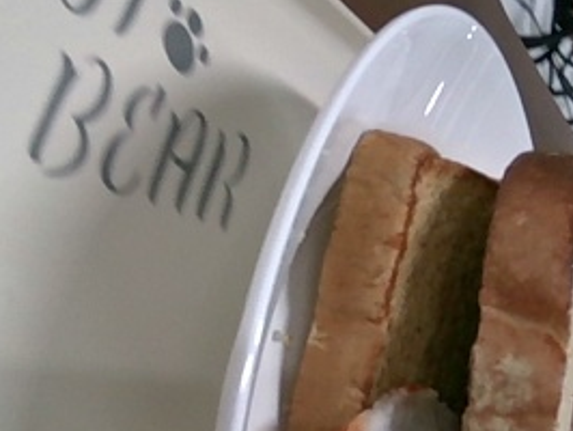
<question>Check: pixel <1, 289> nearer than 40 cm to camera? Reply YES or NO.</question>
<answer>YES</answer>
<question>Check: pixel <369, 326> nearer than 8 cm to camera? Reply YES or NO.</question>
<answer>NO</answer>
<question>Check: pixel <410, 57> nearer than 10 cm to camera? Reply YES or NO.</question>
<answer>NO</answer>
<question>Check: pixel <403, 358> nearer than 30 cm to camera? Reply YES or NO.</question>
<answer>YES</answer>
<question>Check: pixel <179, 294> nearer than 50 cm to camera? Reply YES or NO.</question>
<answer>YES</answer>
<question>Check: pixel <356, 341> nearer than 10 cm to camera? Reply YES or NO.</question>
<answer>NO</answer>
